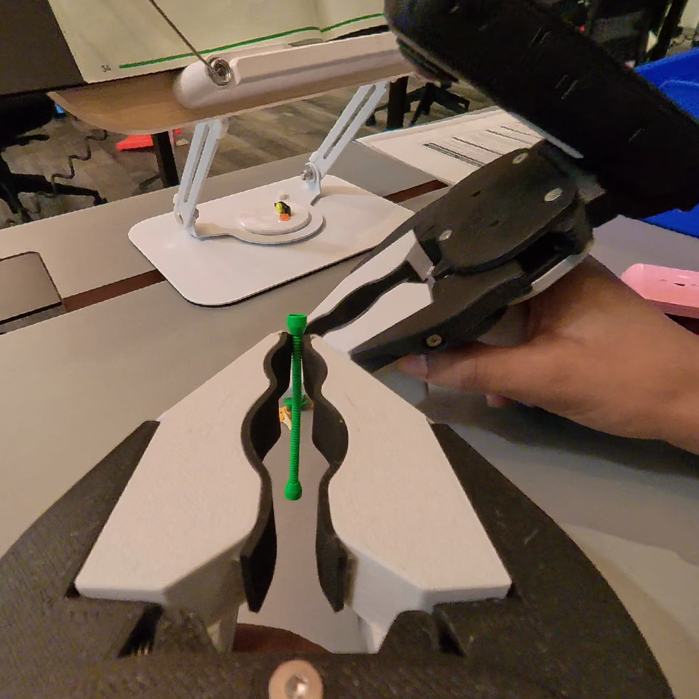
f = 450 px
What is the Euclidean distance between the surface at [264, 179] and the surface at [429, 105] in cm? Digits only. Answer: 276.7
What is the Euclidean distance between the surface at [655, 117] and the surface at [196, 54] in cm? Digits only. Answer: 17.8
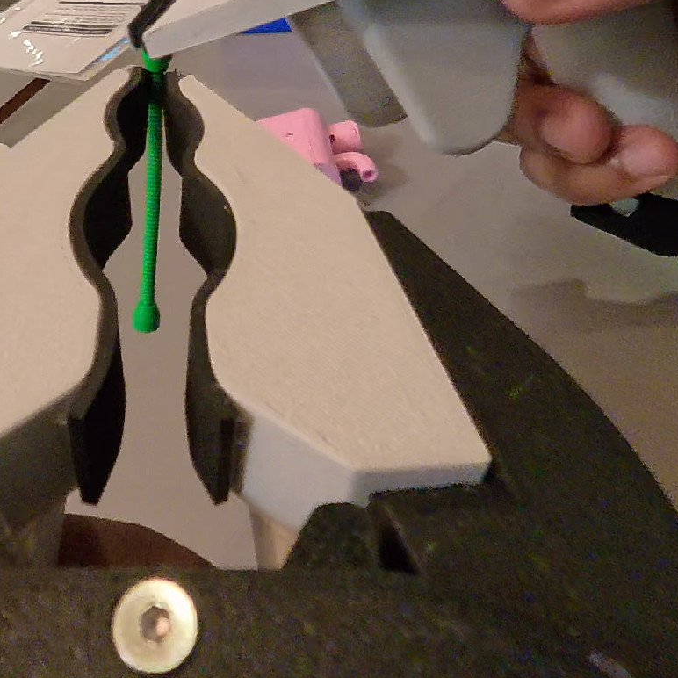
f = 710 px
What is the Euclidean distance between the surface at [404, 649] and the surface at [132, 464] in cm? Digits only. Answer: 20.8
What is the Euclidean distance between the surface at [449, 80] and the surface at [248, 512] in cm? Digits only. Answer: 14.7
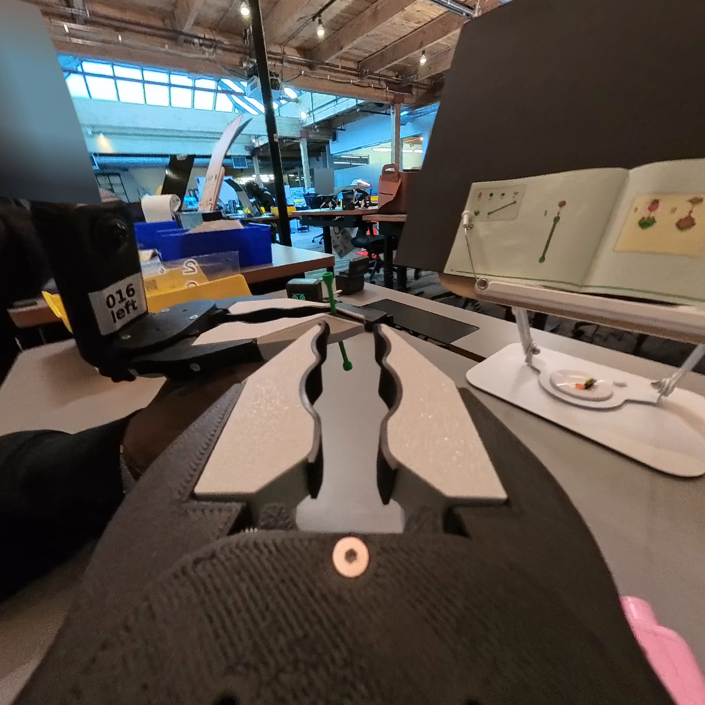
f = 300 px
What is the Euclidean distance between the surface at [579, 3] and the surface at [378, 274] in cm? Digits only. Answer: 338.9
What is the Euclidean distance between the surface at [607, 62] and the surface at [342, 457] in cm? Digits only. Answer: 42.2
